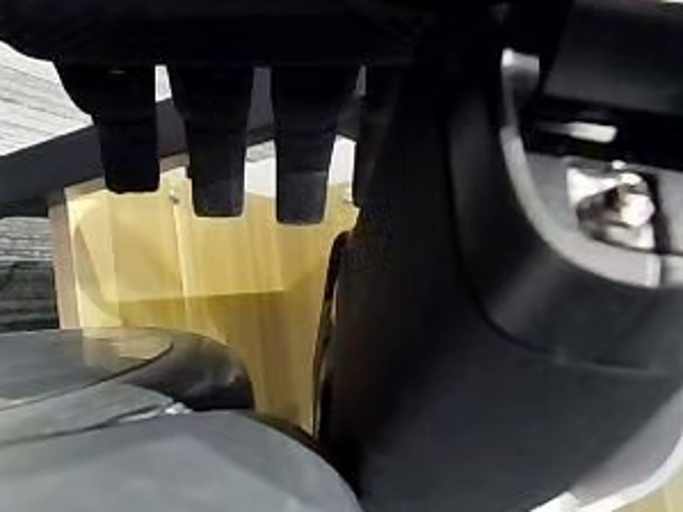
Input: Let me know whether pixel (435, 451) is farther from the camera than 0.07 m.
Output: yep
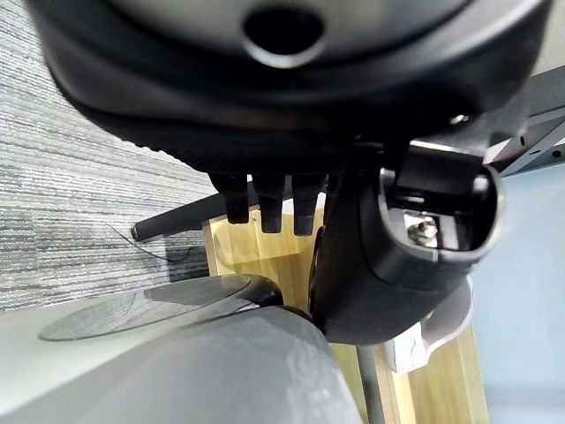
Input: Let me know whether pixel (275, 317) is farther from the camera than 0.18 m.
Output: nope
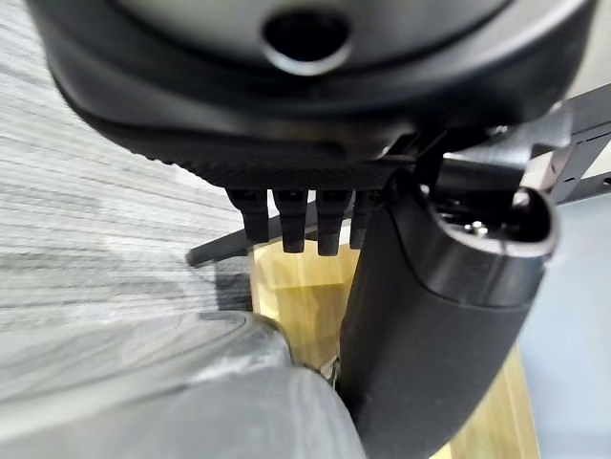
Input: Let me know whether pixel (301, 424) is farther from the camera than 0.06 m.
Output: yep
